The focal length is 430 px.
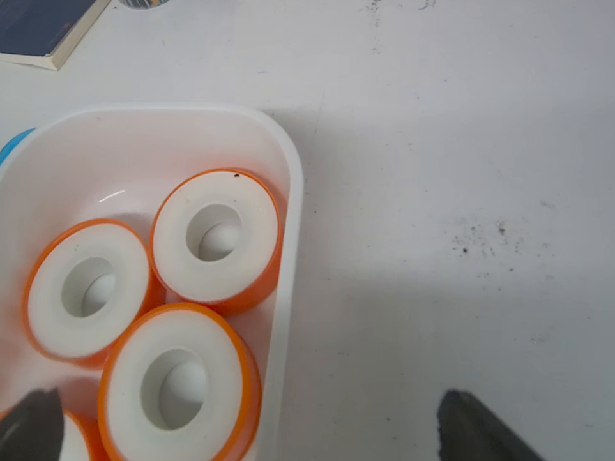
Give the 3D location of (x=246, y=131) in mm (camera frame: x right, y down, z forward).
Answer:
(-31, -47, 211)

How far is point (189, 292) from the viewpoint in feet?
0.681

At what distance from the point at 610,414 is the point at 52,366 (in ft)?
0.844

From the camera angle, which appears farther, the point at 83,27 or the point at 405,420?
the point at 83,27

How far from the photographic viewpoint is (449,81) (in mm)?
287

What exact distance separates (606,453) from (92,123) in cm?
26.9

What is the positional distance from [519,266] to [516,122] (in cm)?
8.5

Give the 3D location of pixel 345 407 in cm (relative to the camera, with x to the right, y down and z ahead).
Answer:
(1.5, 7.3, 21.2)

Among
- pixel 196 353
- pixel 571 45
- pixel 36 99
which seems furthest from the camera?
pixel 36 99

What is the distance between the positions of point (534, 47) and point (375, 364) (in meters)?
0.216

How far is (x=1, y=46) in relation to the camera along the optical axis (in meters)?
0.336

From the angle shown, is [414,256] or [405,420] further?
[414,256]

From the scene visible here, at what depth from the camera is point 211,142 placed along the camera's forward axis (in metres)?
0.225

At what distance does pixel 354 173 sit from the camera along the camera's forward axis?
0.862ft

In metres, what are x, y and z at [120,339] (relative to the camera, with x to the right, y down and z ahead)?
(-0.089, 0.048, 0.199)

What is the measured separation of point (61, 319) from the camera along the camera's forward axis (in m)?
0.208

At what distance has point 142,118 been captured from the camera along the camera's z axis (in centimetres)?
21.6

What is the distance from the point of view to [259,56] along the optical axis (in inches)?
12.29

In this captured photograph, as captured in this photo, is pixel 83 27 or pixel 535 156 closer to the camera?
pixel 535 156

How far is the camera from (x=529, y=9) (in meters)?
0.307

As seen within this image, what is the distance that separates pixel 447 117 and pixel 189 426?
0.214 meters

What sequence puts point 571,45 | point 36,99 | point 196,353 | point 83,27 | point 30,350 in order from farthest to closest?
point 83,27
point 36,99
point 571,45
point 30,350
point 196,353

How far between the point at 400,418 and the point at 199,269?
0.109 m
